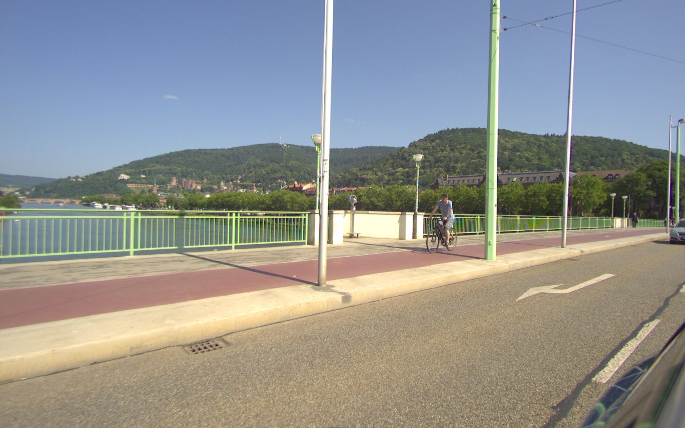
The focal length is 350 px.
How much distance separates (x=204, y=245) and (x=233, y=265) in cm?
230

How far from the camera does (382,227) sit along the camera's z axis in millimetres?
14673

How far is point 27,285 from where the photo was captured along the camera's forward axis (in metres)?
5.29

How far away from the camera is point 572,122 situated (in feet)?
45.0

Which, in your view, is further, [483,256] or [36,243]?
[483,256]

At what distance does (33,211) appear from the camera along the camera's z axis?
7098 millimetres

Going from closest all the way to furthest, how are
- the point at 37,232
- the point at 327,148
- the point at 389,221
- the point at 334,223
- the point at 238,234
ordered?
the point at 327,148, the point at 37,232, the point at 238,234, the point at 334,223, the point at 389,221

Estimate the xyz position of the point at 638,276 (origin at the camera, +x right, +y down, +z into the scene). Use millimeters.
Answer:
(7357, 1579, 8685)

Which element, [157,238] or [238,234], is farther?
[238,234]

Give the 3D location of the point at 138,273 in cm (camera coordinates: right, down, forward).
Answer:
(-366, 111, 649)

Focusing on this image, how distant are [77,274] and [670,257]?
1755 centimetres

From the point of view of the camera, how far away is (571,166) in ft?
45.1

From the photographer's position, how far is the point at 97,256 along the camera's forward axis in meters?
7.94

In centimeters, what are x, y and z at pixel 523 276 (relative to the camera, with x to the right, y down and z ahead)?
(446, 153, 850)

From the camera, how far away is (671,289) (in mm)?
7148

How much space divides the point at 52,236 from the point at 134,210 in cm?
158

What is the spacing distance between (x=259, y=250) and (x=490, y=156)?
6.87 metres

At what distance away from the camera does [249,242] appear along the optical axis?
33.4 feet

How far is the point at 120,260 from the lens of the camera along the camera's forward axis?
300 inches

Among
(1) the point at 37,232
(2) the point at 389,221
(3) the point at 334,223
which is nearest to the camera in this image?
(1) the point at 37,232

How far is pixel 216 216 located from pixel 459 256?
6785 mm

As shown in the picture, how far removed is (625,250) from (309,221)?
13672mm
